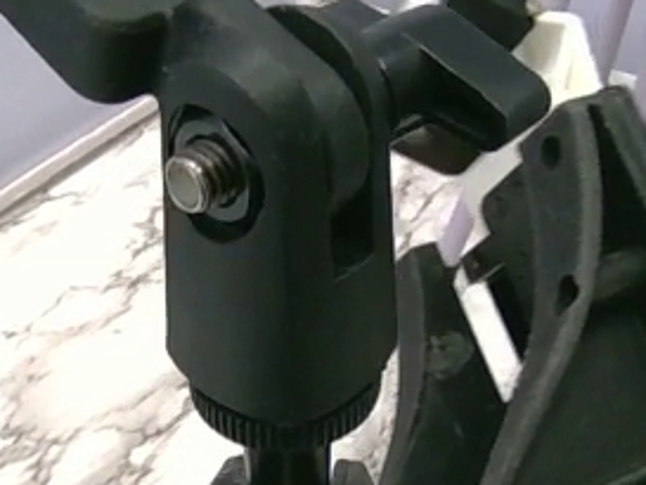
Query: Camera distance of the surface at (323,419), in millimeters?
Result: ~100 millimeters
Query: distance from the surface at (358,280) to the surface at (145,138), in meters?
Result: ~0.603 meters
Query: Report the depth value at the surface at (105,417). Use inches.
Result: ~18.3 inches
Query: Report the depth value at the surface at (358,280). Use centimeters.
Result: ~9.3 centimeters
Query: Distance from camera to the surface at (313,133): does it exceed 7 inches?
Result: no
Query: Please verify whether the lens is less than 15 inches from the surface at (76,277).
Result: no
